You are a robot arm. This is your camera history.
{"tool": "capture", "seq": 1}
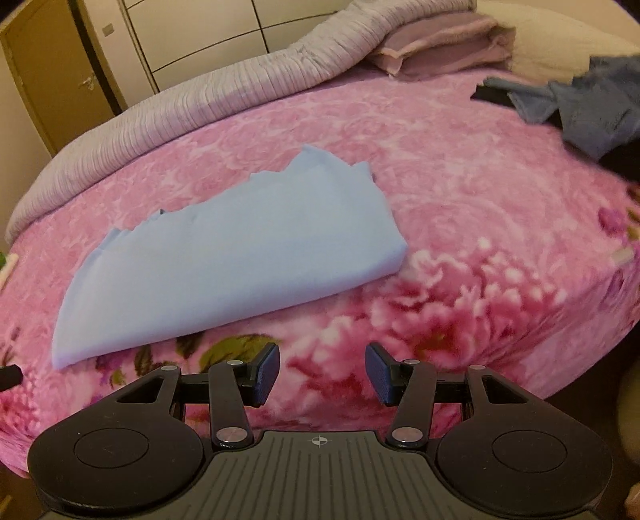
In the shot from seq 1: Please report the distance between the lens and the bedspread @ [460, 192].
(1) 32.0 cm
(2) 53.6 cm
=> (1) 32.0 cm
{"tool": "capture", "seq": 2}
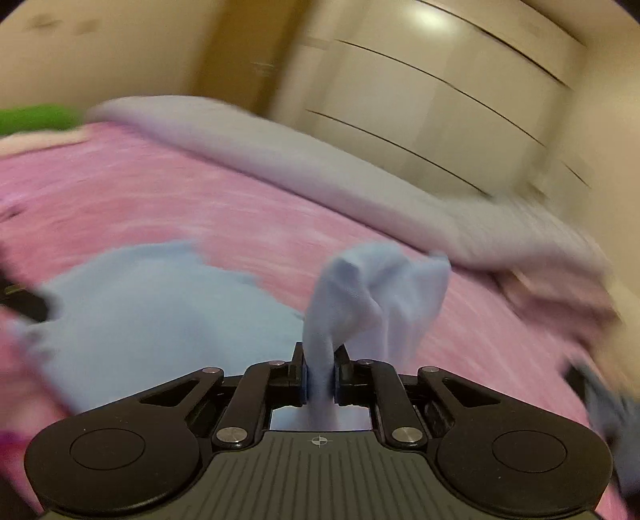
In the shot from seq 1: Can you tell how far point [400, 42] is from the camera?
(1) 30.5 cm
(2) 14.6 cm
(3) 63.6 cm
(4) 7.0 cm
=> (3) 63.6 cm
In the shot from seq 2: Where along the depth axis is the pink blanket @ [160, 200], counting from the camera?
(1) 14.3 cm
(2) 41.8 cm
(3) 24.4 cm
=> (2) 41.8 cm
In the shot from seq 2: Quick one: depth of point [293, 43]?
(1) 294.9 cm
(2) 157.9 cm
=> (2) 157.9 cm
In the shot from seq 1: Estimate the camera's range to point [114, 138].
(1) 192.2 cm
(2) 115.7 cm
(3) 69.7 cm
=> (3) 69.7 cm
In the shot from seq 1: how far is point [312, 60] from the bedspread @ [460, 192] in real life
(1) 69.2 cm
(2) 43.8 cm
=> (1) 69.2 cm
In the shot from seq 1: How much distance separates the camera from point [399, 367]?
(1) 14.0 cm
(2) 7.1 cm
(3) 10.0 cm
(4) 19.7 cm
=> (3) 10.0 cm
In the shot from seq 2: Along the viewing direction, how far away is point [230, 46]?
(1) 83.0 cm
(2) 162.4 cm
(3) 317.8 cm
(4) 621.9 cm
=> (2) 162.4 cm
